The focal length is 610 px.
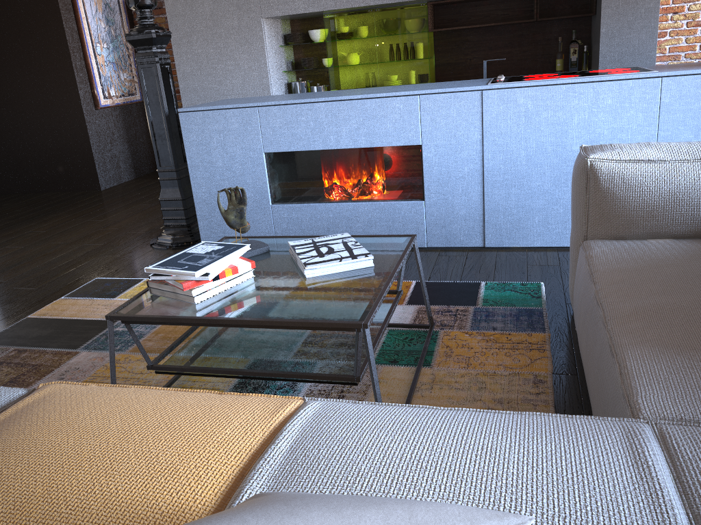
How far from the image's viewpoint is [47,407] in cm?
129

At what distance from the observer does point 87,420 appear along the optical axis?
120cm

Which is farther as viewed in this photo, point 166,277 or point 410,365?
point 410,365

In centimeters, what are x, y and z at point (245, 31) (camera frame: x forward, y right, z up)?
(548, -95, 213)

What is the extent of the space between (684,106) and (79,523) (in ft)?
9.48

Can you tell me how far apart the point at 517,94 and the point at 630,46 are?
2.45 metres

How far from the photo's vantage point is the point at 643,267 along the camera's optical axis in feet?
5.77

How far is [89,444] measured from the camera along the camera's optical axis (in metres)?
1.10

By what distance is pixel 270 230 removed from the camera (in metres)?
3.52

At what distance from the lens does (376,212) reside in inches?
130

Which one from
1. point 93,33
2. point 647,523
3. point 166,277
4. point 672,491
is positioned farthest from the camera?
point 93,33

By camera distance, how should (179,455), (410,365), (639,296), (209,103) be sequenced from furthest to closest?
(209,103), (410,365), (639,296), (179,455)

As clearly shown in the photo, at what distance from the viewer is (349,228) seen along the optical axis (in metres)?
3.39

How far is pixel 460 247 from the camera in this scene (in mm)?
3267

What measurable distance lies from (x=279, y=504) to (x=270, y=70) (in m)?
5.36

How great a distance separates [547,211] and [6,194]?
557cm

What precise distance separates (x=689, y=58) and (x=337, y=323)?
5178 millimetres

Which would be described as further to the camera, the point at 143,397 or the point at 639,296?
the point at 639,296

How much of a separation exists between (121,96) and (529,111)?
4667 millimetres

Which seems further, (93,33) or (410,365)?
(93,33)

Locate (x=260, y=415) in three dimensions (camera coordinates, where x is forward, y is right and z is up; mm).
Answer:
(1203, -178, -295)

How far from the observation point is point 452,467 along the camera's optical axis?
945 mm

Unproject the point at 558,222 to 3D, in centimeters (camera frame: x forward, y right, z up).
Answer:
(308, 106, 22)
